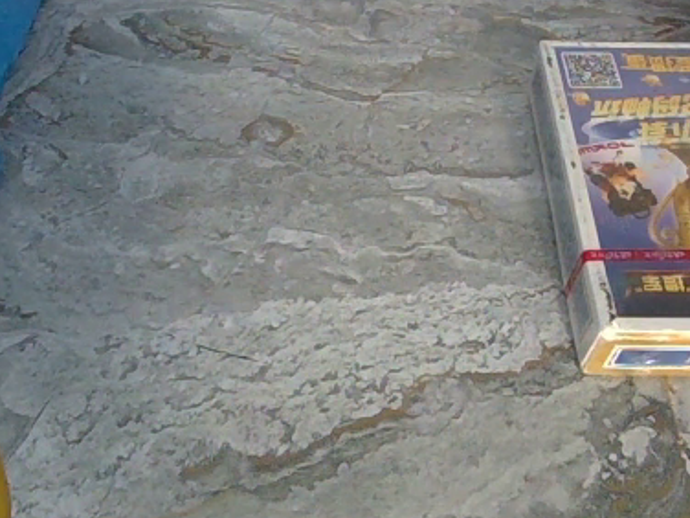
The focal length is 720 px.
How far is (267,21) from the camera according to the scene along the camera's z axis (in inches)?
8.82

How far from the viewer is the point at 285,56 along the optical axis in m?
0.215

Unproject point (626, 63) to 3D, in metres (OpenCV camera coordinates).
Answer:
(0.075, -0.052, 0.186)

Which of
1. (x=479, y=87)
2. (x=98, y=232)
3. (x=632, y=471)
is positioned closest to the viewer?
(x=632, y=471)

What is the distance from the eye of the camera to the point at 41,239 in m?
0.181

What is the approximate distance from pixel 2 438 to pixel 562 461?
0.117 m

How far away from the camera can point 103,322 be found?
0.169 meters

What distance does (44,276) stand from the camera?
175mm

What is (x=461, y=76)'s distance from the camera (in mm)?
210

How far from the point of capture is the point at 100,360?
0.164 meters

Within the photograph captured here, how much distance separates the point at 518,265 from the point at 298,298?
0.177ft

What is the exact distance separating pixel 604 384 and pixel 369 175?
0.254ft

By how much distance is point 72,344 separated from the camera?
166 mm

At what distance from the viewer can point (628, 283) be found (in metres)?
0.151

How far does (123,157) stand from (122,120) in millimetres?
14

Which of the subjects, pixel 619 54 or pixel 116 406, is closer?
pixel 116 406

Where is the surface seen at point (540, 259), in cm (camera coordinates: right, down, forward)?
(4.8, 0.0, 17.6)

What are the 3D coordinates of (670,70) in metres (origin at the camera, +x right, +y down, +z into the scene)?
(0.086, -0.050, 0.184)

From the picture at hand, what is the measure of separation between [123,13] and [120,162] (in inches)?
2.50

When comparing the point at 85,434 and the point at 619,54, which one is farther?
the point at 619,54

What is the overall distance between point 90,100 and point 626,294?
0.506 ft

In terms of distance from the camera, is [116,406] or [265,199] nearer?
[116,406]

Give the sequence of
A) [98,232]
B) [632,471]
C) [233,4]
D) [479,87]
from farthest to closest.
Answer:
[233,4] → [479,87] → [98,232] → [632,471]
